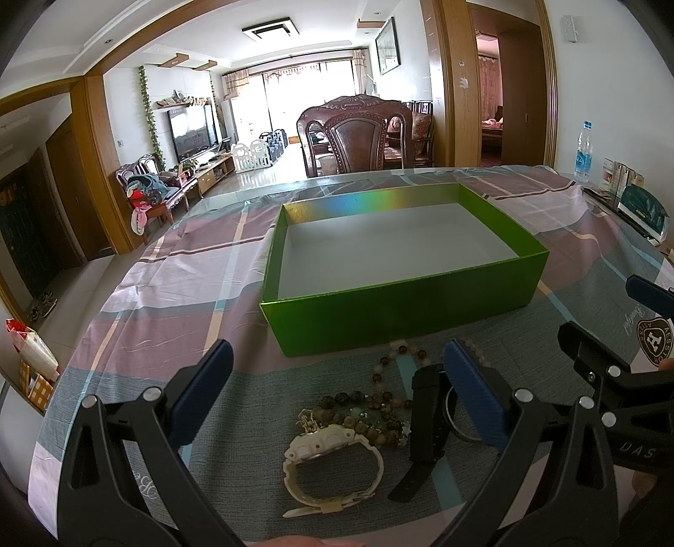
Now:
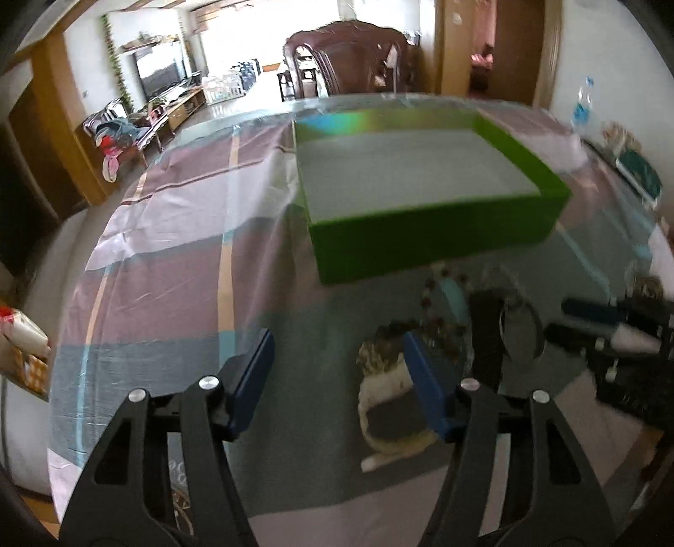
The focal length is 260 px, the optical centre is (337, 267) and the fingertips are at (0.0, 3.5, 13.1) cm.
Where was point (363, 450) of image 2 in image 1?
[293, 501]
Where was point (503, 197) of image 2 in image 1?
[471, 268]
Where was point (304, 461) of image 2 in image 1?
[241, 500]
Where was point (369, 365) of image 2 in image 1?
[305, 427]
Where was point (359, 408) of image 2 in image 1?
[284, 462]
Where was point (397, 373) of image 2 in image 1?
[317, 435]
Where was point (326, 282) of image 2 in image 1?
[287, 353]
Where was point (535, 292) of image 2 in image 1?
[504, 365]
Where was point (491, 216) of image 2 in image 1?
[458, 288]
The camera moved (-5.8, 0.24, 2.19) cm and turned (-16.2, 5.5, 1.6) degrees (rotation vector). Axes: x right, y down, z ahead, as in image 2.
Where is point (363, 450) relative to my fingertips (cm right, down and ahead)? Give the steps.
Same point in image 1: (293, 501)
Lens distortion: too large to triangulate
Estimated depth: about 13.9 cm
Right of the camera: about 1.7 cm
Down from the camera: about 12.0 cm
From the fingertips = (right, down, depth) - fingertips = (1.7, 12.0, 13.9) - (0.0, 3.5, 13.1) = (1.7, 8.5, 0.8) cm
Between the fingers? no
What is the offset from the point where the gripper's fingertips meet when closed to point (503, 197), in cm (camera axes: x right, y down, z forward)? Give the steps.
Same point in image 1: (471, 268)
Lens distortion: too large to triangulate
Estimated depth: about 17.1 cm
Right of the camera: about 13.2 cm
Down from the camera: about -5.5 cm
From the fingertips = (right, down, depth) - fingertips = (13.2, -5.5, 17.1) - (0.0, 3.5, 13.1) = (13.2, -9.0, 4.0) cm
Between the fingers? no
